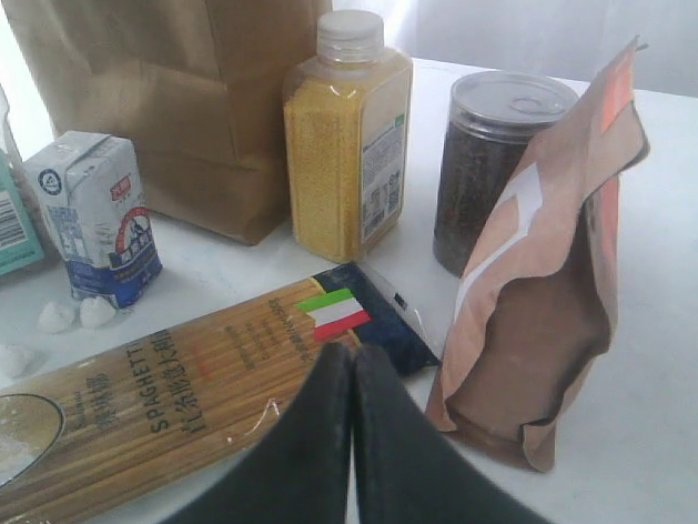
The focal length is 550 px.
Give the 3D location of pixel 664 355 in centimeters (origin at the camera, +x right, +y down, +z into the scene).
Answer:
(18.5, 5.5, 32.7)

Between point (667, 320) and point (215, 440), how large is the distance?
28.1cm

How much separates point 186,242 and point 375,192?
0.494ft

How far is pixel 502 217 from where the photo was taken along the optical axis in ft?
0.832

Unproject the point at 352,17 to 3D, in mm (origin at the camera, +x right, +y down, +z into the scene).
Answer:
(2, -145, 321)

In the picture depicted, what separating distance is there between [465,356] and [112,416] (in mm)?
166

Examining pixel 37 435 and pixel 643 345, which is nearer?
pixel 37 435

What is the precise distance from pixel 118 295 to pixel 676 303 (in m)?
0.356

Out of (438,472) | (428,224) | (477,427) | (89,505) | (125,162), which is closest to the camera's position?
(438,472)

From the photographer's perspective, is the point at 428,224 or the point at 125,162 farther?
the point at 428,224

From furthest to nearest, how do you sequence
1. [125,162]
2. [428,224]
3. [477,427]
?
[428,224] > [125,162] > [477,427]

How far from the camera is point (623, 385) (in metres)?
0.310

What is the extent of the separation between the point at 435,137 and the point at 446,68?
203mm

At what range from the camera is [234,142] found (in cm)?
34.3

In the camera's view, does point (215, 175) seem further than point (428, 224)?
No

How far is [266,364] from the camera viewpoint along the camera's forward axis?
0.288 meters

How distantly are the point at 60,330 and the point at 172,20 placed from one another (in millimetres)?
197

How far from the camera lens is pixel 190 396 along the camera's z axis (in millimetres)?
273

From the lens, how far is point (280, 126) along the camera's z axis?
36.6 centimetres

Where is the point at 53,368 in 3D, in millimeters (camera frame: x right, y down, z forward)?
(-169, 61, 320)

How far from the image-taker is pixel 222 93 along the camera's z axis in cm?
32.0

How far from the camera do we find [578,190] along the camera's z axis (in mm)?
198

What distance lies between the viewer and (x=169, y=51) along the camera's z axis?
0.323m
